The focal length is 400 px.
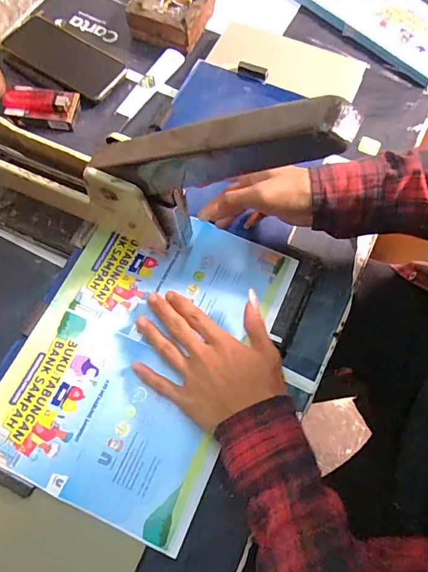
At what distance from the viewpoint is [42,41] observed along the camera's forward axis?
1.854 feet

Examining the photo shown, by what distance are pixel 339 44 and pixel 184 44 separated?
0.230 m

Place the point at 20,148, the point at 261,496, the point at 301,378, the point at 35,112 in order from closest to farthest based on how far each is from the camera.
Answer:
1. the point at 261,496
2. the point at 301,378
3. the point at 20,148
4. the point at 35,112

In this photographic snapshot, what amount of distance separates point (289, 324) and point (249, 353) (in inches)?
3.18

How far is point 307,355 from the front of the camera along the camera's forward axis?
0.436 metres

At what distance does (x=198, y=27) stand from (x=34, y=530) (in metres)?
0.619

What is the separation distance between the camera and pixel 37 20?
572 millimetres

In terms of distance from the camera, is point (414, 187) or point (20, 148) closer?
point (414, 187)

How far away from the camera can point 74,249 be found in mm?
447

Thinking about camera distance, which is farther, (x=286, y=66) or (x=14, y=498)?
(x=286, y=66)

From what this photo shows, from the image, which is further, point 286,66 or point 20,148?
point 286,66

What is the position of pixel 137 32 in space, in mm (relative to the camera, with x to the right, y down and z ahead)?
(-110, -364, 584)

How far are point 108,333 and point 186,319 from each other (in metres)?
0.087

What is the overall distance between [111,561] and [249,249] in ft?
1.046

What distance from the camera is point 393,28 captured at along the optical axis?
1.922 ft

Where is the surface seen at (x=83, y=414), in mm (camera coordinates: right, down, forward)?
(-123, 121, 382)

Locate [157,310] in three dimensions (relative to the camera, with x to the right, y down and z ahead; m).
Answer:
(-0.055, 0.024, 0.395)

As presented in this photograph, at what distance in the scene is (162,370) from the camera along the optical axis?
0.387 metres

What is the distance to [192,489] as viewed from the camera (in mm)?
359

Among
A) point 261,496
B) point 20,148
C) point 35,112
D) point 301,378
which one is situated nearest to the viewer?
point 261,496

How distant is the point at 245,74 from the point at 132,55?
177mm

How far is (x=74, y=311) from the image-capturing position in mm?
422

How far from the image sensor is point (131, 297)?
42.6cm
